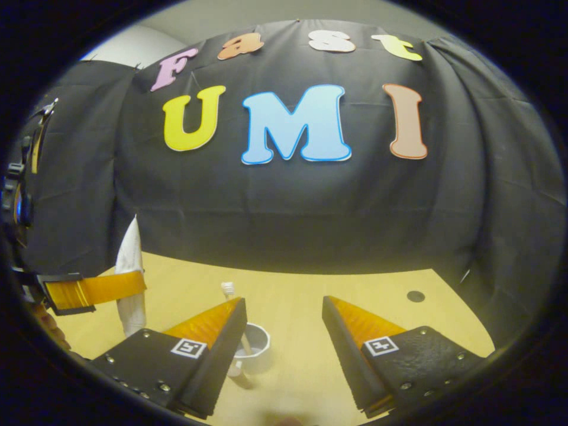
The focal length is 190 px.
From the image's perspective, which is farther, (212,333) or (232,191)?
(232,191)

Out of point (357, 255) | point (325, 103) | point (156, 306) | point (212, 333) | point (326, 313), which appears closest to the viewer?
point (212, 333)

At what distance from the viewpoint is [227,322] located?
99mm

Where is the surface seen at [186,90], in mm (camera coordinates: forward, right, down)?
(584, -434, -620)

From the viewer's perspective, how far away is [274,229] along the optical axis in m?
0.62

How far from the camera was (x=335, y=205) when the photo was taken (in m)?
0.56

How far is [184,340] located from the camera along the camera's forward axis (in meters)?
0.07

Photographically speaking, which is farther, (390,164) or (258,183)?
(258,183)

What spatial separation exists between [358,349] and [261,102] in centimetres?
70.5

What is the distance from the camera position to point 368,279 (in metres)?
0.47

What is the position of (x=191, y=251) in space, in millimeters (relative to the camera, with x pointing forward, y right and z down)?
(712, -388, 181)

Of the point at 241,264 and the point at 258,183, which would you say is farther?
the point at 241,264

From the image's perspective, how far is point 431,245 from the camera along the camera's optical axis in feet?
1.70

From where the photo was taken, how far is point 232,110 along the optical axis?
1.887ft

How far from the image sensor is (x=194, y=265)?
0.55m

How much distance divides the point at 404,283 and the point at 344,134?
1.710ft

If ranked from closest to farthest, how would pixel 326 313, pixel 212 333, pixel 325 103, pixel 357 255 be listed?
pixel 212 333
pixel 326 313
pixel 325 103
pixel 357 255

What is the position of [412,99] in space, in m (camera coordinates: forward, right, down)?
(0.406, 0.421, -0.433)

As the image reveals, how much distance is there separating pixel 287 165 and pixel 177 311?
0.54 m

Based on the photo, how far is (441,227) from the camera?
0.49m

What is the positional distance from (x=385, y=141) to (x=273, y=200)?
16.09 inches

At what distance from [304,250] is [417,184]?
44.7 centimetres

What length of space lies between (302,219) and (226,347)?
523 millimetres
